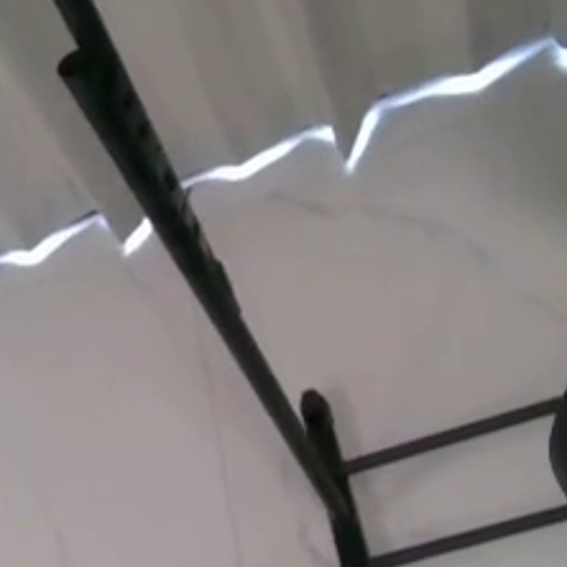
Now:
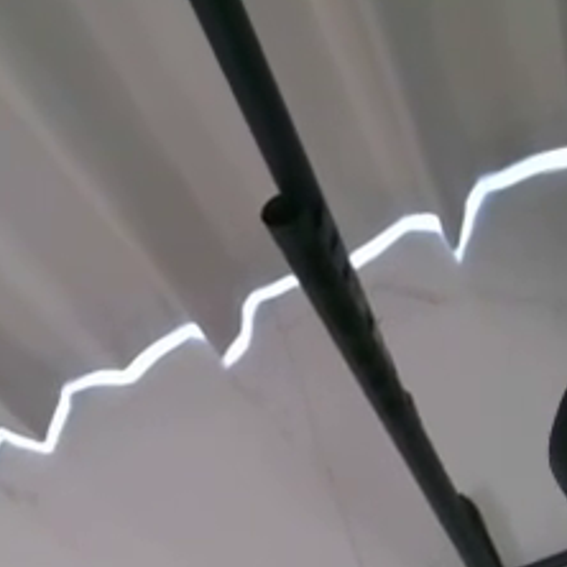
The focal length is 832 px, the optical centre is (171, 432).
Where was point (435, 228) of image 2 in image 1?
[329, 139]
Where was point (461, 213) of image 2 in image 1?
[356, 128]
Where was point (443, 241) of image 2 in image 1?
[335, 153]
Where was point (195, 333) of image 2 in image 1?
[99, 220]
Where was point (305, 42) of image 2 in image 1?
out of view
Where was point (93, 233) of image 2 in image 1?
out of view
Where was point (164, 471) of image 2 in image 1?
[55, 353]
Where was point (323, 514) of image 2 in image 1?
[193, 401]
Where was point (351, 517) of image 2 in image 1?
[217, 405]
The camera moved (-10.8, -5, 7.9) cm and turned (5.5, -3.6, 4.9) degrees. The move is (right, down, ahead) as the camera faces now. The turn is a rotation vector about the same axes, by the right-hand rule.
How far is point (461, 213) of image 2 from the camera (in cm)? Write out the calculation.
Match in image 1: (356, 128)
Lens distortion: small
With the camera's turn undone = (356, 128) rotated by (-5.5, 3.6, -4.9) degrees = (382, 195)
Disparity in x = 382 - 461 = -79 px
Pixels from centre = 382 - 171 = 211 px
Depth = (focal length * move right - pixels from centre * move ahead) / disparity = (832 * (-10.8) - 211 * 7.9) / (-79) = (-8985.6 - 1666.9) / (-79) = -10652.5 / (-79) = 134.8 cm
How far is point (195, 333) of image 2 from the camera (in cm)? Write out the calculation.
Match in image 1: (99, 220)
Lens distortion: small
With the camera's turn undone = (99, 220) rotated by (-5.5, 3.6, -4.9) degrees = (138, 308)
Disparity in x = 138 - 195 = -57 px
Pixels from centre = 138 - 171 = -33 px
Depth = (focal length * move right - pixels from centre * move ahead) / disparity = (832 * (-10.8) - (-33) * 7.9) / (-57) = (-8985.6 - (-260.7)) / (-57) = -8724.9 / (-57) = 153.1 cm
